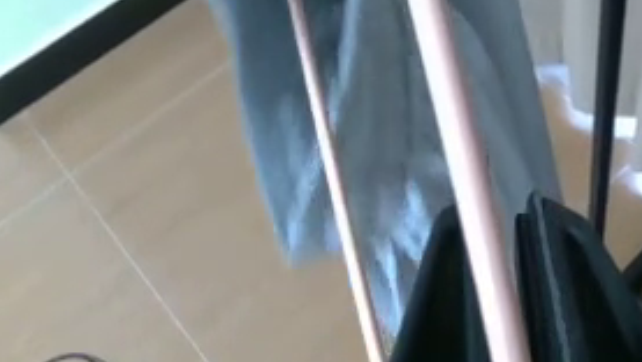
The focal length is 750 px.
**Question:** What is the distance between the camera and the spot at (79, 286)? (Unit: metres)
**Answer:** 1.500 metres

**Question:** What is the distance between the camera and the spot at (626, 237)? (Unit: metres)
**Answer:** 1.117 metres

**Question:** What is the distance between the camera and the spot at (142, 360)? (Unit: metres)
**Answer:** 1.364 metres

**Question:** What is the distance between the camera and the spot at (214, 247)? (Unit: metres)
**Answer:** 1.446 metres

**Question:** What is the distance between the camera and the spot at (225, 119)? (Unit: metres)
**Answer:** 1.604 metres

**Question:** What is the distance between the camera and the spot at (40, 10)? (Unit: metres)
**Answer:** 1.876 metres

